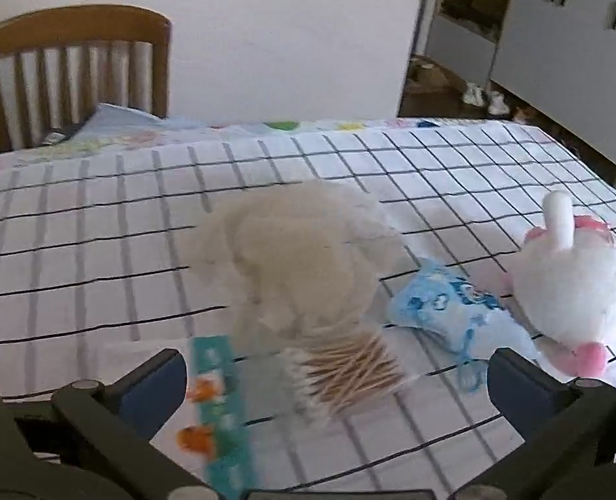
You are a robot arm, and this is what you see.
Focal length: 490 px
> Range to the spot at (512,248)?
Approximately 43.4 cm.
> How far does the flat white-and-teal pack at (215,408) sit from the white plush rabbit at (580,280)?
Approximately 25.3 cm.
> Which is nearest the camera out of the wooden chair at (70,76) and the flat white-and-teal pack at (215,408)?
The flat white-and-teal pack.
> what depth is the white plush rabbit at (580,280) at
Approximately 30.5 cm.
